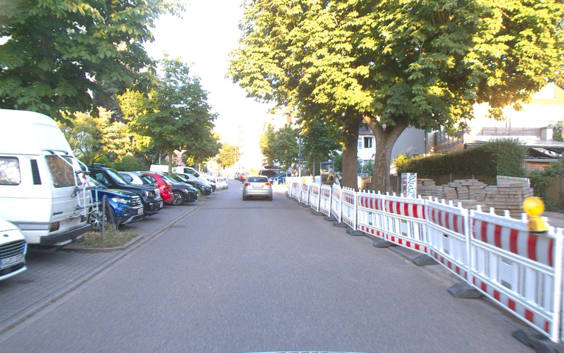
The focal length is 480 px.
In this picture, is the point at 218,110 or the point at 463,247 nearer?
the point at 463,247

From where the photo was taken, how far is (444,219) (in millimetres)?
7668

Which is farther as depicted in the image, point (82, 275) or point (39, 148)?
point (39, 148)

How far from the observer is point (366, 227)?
487 inches

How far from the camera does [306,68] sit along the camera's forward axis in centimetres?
2217

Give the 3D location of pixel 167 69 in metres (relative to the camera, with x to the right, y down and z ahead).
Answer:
(-6.43, -5.70, 26.87)

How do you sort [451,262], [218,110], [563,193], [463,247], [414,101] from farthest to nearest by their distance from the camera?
[218,110]
[414,101]
[563,193]
[451,262]
[463,247]

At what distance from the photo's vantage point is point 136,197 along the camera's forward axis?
13.1m

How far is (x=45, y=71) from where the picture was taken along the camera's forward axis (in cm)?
1057

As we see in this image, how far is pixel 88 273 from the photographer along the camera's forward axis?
294 inches

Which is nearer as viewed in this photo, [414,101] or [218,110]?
[414,101]

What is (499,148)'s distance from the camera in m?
19.0

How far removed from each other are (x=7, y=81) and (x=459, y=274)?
29.4 ft

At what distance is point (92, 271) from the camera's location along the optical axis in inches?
298

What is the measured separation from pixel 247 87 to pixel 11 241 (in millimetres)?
14601

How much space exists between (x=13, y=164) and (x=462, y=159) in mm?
19847

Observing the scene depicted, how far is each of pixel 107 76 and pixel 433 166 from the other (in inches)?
810

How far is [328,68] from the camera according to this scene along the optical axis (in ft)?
60.5

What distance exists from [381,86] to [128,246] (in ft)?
42.4

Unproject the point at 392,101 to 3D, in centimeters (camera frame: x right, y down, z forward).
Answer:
(402, -262, 1741)

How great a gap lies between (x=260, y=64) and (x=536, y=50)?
9965 mm

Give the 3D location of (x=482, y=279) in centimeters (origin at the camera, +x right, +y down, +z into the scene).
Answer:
(261, 127, 620)

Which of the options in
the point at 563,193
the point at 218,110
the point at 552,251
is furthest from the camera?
the point at 218,110
